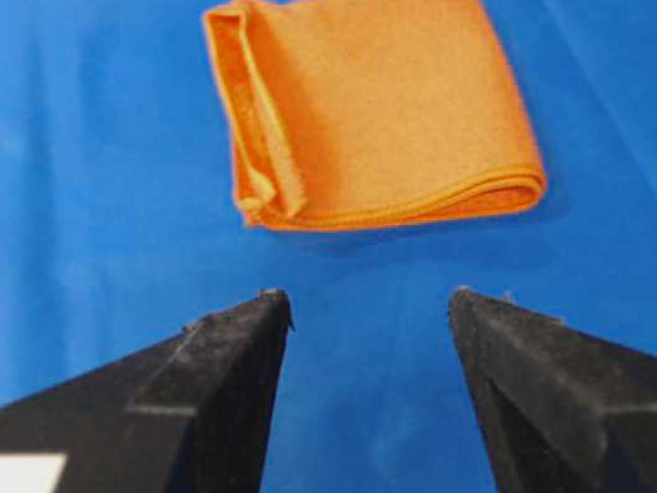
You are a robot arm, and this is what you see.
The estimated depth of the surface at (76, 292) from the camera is 357 mm.
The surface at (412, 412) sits 315 mm from the camera.
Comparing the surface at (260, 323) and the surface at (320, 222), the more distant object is the surface at (320, 222).
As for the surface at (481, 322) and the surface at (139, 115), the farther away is the surface at (139, 115).
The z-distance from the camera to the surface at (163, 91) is 430 mm.
